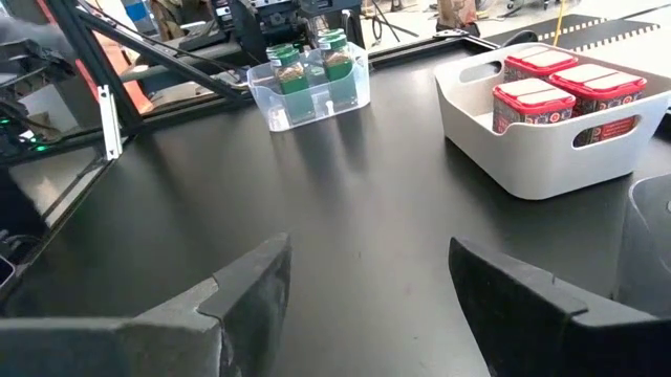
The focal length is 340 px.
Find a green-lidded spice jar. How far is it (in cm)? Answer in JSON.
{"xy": [289, 72], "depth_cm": 52.6}
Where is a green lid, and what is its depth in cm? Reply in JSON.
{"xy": [331, 42], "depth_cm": 52.3}
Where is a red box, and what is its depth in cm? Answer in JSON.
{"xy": [529, 103], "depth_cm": 28.6}
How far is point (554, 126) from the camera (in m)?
0.263
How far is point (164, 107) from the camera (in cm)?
78.7
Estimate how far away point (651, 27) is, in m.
2.744
